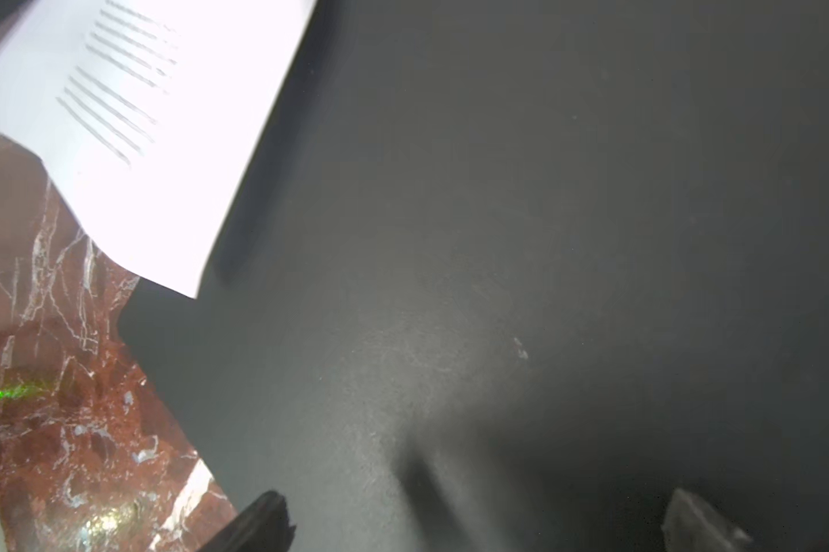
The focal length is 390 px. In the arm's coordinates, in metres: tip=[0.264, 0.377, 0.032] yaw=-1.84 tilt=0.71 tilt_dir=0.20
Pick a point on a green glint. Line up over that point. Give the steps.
Green glint: pixel (21, 390)
Going straight down, the gripper lands at: (489, 488)
Error right in the image ≈ -0.251 m
Error up in the image ≈ 0.018 m
Image right, in the arm's axes = (cos(yaw), sin(yaw)) = (cos(-1.84), sin(-1.84)) = (-0.266, -0.964)
Image up, in the arm's axes = (-sin(yaw), cos(yaw)) = (0.964, -0.266)
Move = error right · image right + error up · image up = -0.251 · (-0.266, -0.964) + 0.018 · (0.964, -0.266) = (0.084, 0.237) m
New position = tip + move = (0.264, 0.377) + (0.084, 0.237) = (0.348, 0.614) m
Distance to move = √(0.084² + 0.237²) = 0.251 m
Lined up to begin with (within 0.02 m)? 0.251 ≥ 0.02, so no
